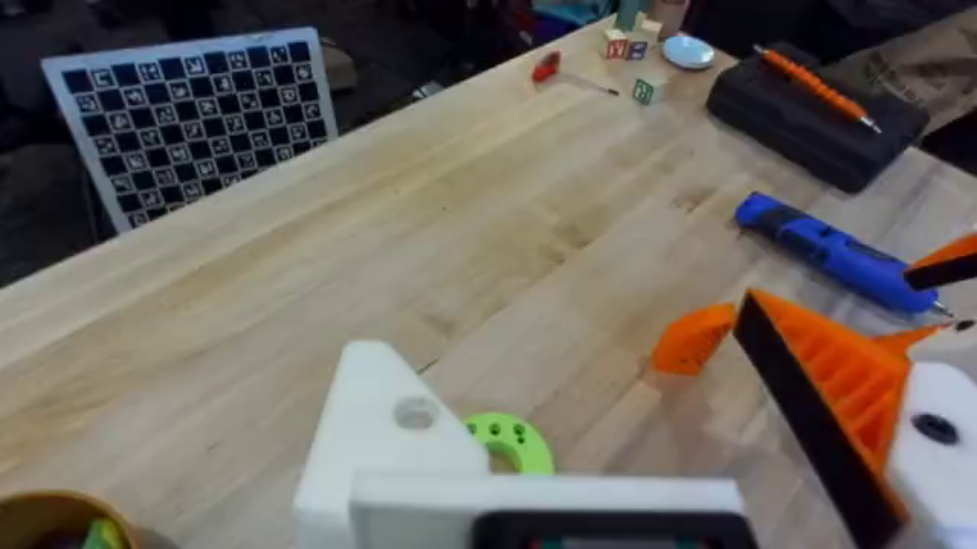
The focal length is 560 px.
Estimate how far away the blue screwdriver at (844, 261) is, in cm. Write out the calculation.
True size ≈ 4.5 cm
Opposite edges: (835, 279), (856, 240)
Size in the image = √((856 - 835)² + (279 - 240)²) = 44 px
Depth = focal length × true size / size in the image = 560 × 4.5 / 44 = 57.3 cm
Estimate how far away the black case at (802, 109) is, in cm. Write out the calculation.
True size ≈ 23.1 cm
Opposite edges: (726, 71), (896, 156)
Size in the image = √((896 - 726)² + (156 - 71)²) = 190 px
Depth = focal length × true size / size in the image = 560 × 23.1 / 190 = 68.1 cm
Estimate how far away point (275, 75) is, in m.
1.483
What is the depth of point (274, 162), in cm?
162.6
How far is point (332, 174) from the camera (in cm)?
64.5
